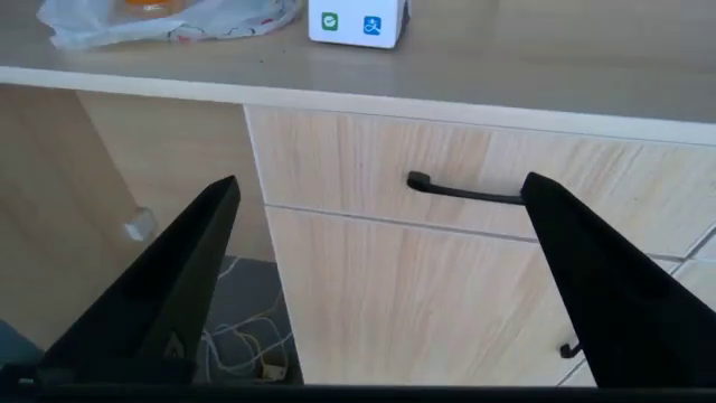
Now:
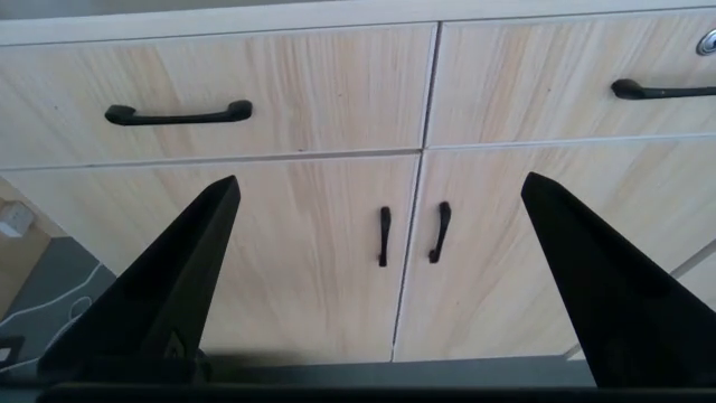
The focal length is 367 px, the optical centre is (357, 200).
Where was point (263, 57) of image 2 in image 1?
[585, 156]
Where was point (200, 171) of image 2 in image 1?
[448, 239]
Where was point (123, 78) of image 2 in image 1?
[442, 153]
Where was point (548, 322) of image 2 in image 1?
out of view
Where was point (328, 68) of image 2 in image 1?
[640, 175]
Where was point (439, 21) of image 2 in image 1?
out of view
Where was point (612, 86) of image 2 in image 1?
out of view
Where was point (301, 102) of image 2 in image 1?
[591, 197]
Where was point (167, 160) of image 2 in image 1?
[425, 224]
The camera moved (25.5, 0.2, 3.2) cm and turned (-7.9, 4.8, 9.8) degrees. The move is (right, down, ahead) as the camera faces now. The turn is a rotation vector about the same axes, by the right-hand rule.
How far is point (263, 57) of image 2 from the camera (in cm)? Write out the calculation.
Match in image 1: (585, 156)
Lens distortion: small
With the camera's turn undone = (585, 156) rotated by (7.9, -4.8, -9.8) degrees = (536, 71)
Shift in x = 536 - 263 = 273 px
Pixels from centre = 536 - 357 = 179 px
Depth = (focal length · move right - pixels from centre · move ahead) / shift = (367 · 25.5 - 179 · 3.2) / 273 = (9358.5 - 572.8) / 273 = 8785.7 / 273 = 32.2 cm
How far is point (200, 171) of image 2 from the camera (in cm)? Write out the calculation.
Match in image 1: (448, 239)
Lens distortion: small
With the camera's turn undone = (448, 239) rotated by (7.9, -4.8, -9.8) degrees = (417, 175)
Shift in x = 417 - 200 = 217 px
Pixels from centre = 417 - 357 = 60 px
Depth = (focal length · move right - pixels from centre · move ahead) / shift = (367 · 25.5 - 60 · 3.2) / 217 = (9358.5 - 192) / 217 = 9166.5 / 217 = 42.2 cm
